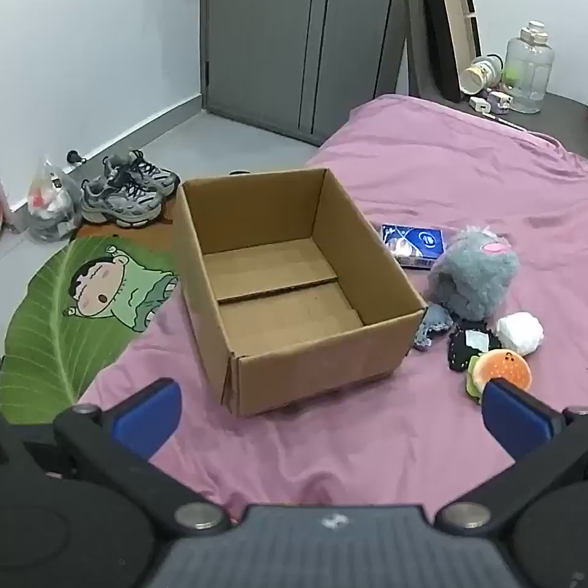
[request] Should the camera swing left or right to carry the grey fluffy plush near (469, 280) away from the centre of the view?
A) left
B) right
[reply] A) left
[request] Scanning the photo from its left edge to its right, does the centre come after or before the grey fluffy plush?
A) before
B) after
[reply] A) before
